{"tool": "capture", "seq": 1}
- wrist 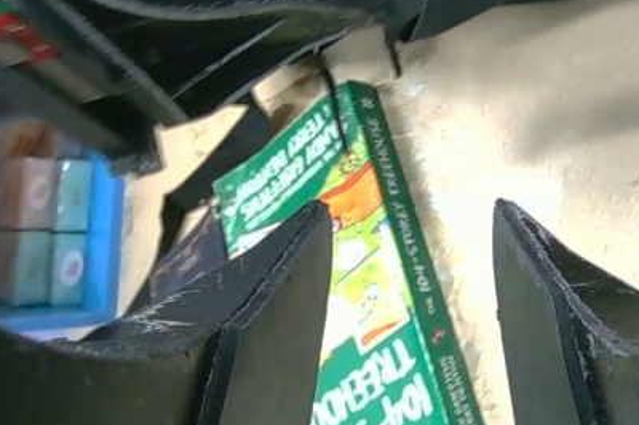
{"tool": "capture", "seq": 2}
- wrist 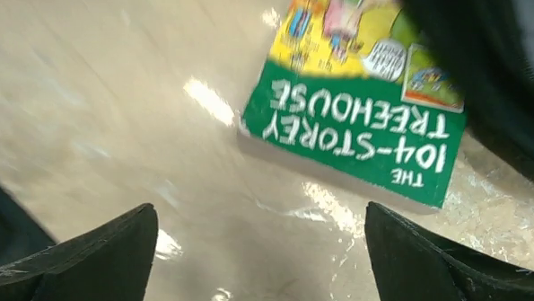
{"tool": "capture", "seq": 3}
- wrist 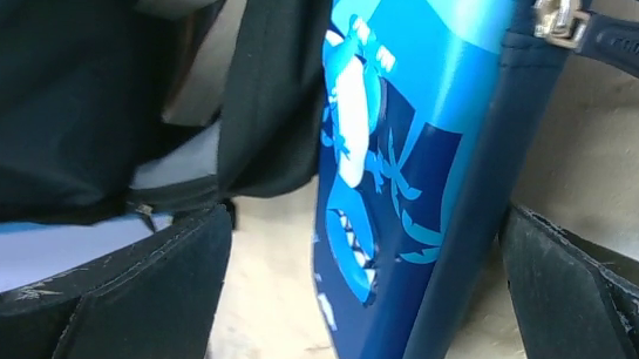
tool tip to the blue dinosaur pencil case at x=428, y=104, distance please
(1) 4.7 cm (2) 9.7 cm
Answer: 1
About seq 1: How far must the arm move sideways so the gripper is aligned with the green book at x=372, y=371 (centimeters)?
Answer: left 1.9 cm
